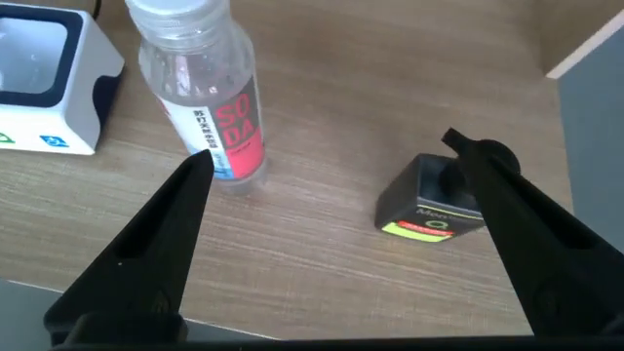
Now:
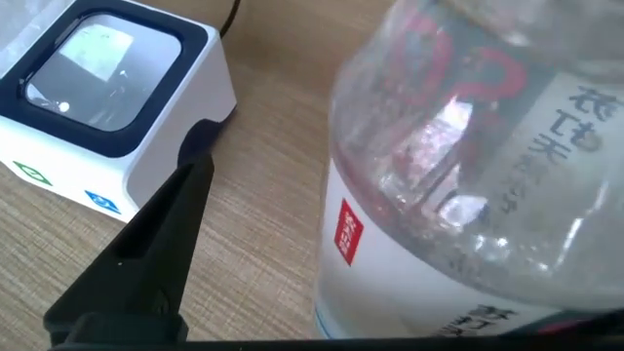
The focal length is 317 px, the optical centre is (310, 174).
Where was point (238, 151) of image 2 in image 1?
[134, 92]
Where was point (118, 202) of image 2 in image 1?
[64, 136]
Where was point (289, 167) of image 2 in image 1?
hidden
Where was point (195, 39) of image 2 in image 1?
[74, 22]
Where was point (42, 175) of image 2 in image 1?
[6, 136]
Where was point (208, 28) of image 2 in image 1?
[81, 13]
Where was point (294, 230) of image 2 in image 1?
hidden
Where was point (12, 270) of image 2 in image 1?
[11, 194]
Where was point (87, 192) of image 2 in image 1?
[41, 137]
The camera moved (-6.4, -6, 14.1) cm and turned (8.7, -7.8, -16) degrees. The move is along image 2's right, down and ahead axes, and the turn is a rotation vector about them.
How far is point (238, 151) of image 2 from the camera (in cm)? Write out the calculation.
Same point in image 1: (134, 92)
Lens distortion: small
Corrected for the turn = (134, 92) rotated by (-8.7, 7.8, 16) degrees = (211, 109)
Disparity in y = 109 − 151 = -42 px
Pixels from centre = 109 − 174 = -65 px
Depth = (focal length × move down − pixels from centre × move ahead) / disparity = (317 × (-6) − (-65) × 14.1) / (-42) = (-1902 − (-916.5)) / (-42) = -985.5 / (-42) = 23.5 cm
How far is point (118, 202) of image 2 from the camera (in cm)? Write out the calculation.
Same point in image 1: (64, 136)
Lens distortion: small
Corrected for the turn = (64, 136) rotated by (-8.7, 7.8, 16) degrees = (142, 131)
Disparity in y = 131 − 202 = -71 px
Pixels from centre = 131 − 174 = -43 px
Depth = (focal length × move down − pixels from centre × move ahead) / disparity = (317 × (-6) − (-43) × 14.1) / (-71) = (-1902 − (-606.3)) / (-71) = -1295.7 / (-71) = 18.2 cm
